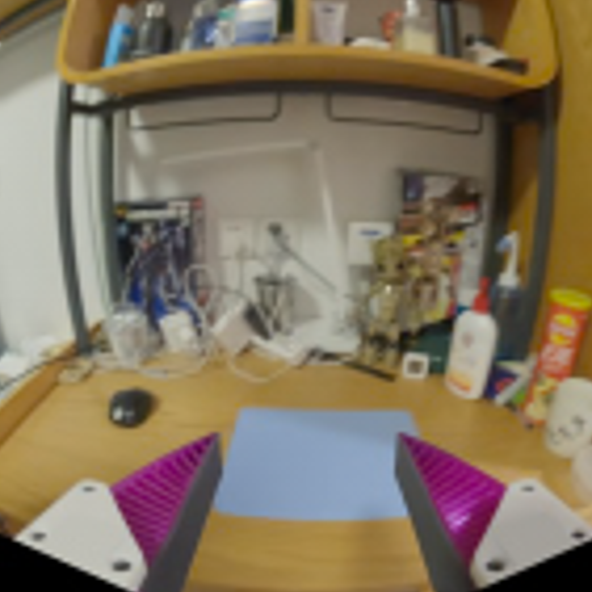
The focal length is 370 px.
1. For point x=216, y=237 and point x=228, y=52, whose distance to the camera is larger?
point x=216, y=237
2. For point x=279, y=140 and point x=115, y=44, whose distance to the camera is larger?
point x=279, y=140
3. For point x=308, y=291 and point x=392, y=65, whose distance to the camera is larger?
point x=308, y=291
